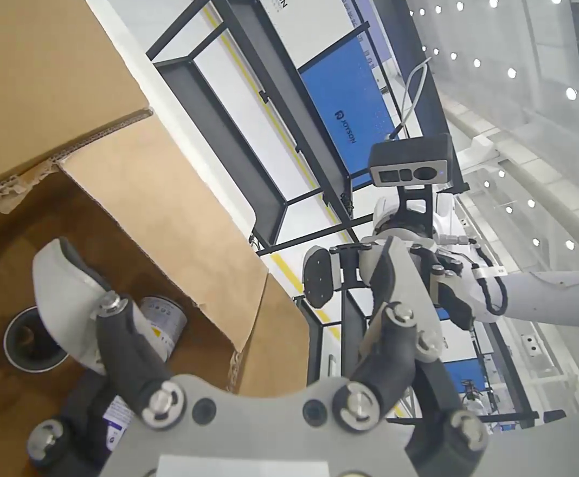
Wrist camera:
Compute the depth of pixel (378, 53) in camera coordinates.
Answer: It's roughly 94.8 inches from the lens.
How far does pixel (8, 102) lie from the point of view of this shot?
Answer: Somewhere near 4.8 inches.
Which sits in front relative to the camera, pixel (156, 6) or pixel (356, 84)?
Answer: Pixel (156, 6) is nearer.
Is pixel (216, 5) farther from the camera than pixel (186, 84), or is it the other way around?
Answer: Pixel (186, 84) is the more distant one.
